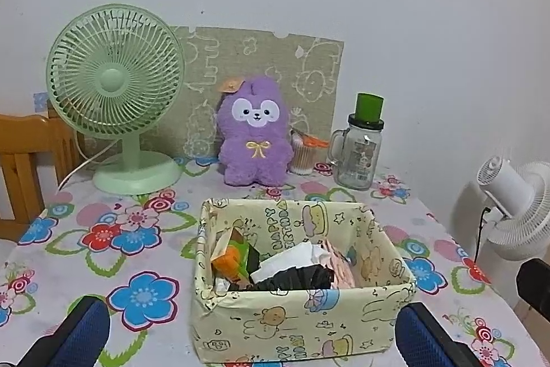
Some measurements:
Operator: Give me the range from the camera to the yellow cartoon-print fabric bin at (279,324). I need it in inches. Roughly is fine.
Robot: I'd say 11in.
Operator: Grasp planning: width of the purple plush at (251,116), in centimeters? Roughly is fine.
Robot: Around 13cm across.
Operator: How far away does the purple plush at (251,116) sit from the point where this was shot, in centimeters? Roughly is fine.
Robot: 63cm, roughly.
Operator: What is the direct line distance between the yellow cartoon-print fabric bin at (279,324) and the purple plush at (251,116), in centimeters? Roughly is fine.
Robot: About 44cm.
